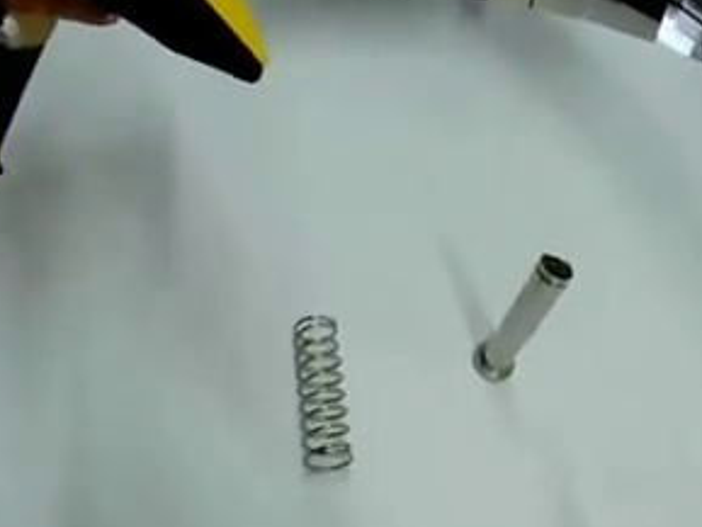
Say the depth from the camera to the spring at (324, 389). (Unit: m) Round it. 0.17 m.
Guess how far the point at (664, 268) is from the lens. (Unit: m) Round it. 0.25 m.
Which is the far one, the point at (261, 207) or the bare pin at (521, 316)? The point at (261, 207).
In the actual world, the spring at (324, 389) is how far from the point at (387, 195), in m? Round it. 0.11 m.
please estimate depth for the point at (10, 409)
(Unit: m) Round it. 0.15 m.
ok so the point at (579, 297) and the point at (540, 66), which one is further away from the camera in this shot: The point at (540, 66).
